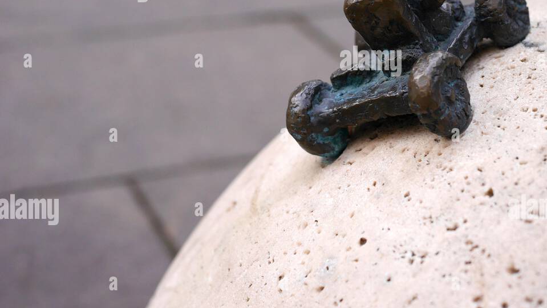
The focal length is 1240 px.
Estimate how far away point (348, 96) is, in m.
0.487
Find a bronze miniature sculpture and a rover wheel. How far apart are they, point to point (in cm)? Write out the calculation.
Bronze miniature sculpture: pixel (419, 42), depth ≈ 48.5 cm
Rover wheel: pixel (440, 94), depth ≈ 45.1 cm
Difference across the image ≈ 2.1 cm
Depth difference = 48.5 - 45.1 = 3.4 cm
Total distance = √(difference across the image² + depth difference²) = √(2.1² + 3.4²) = 4.0 cm
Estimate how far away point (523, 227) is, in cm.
42.8
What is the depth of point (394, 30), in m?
0.478
